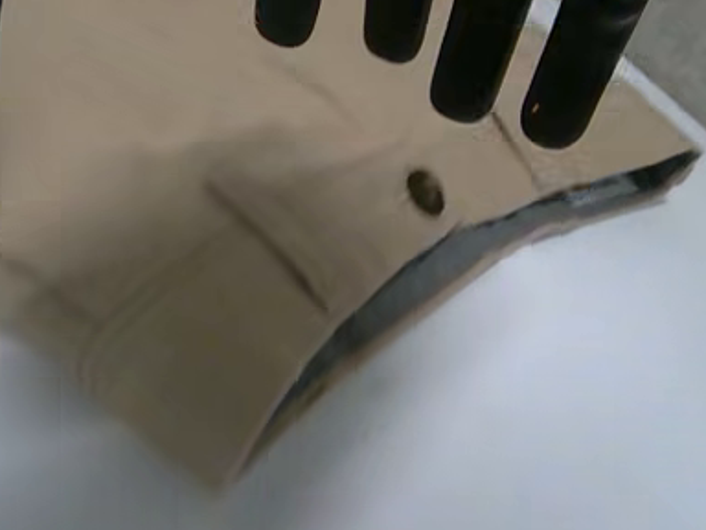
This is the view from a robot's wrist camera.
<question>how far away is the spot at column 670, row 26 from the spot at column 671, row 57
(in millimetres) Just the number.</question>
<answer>26</answer>
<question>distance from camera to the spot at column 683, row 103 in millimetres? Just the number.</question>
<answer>626</answer>
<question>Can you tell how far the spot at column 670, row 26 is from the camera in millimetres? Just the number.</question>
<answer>618</answer>
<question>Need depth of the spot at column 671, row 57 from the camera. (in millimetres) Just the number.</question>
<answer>623</answer>
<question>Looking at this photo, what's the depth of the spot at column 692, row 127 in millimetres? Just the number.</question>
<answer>610</answer>
